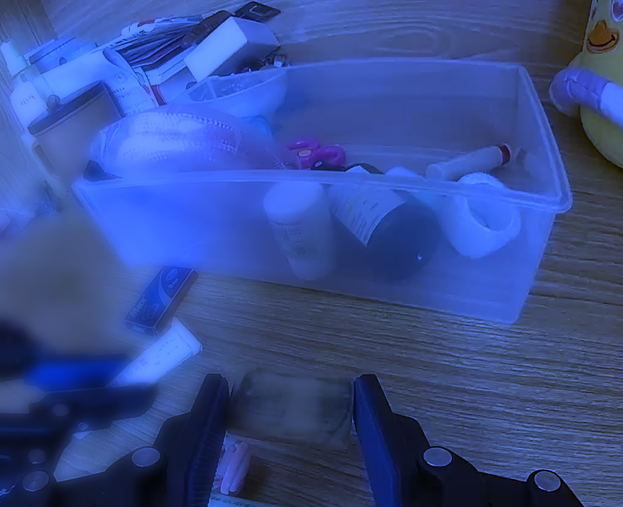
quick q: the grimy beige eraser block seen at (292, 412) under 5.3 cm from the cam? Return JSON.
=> {"value": false}
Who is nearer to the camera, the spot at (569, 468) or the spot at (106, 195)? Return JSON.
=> {"value": "spot at (569, 468)"}
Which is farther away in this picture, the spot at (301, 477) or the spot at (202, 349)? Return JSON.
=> {"value": "spot at (202, 349)"}
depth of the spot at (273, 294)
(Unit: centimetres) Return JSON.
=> {"value_cm": 20.4}
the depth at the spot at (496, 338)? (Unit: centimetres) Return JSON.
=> {"value_cm": 15.4}
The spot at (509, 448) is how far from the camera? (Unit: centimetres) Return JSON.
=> {"value_cm": 11.7}
